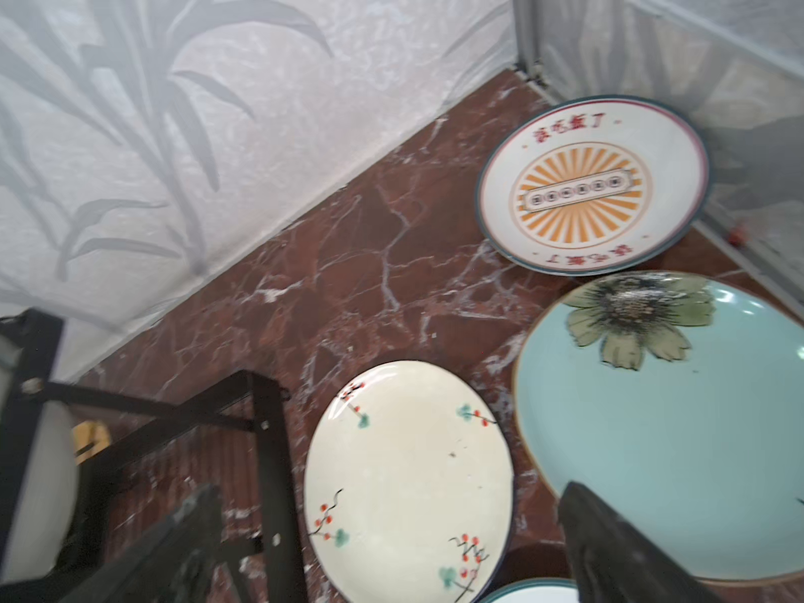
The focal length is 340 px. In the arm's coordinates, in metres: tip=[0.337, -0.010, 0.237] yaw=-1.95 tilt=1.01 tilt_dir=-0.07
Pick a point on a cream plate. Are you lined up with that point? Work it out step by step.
Cream plate: pixel (407, 470)
Where the gripper would land if lowered vertically: (505, 494)
Error right in the image: about -0.087 m
Error up in the image: about 0.017 m
Image right, in the arm's axes = (cos(yaw), sin(yaw)) = (cos(-1.95), sin(-1.95)) = (-0.370, -0.929)
Image up, in the arm's axes = (-sin(yaw), cos(yaw)) = (0.929, -0.370)
Move = error right * image right + error up * image up = -0.087 * (-0.370, -0.929) + 0.017 * (0.929, -0.370) = (0.048, 0.075) m
New position = tip + move = (0.337, -0.010) + (0.048, 0.075) = (0.385, 0.065) m
Length of the move = sqrt(0.048^2 + 0.075^2) = 0.089 m
Lined up (within 0.02 m)? 0.089 >= 0.02, so no
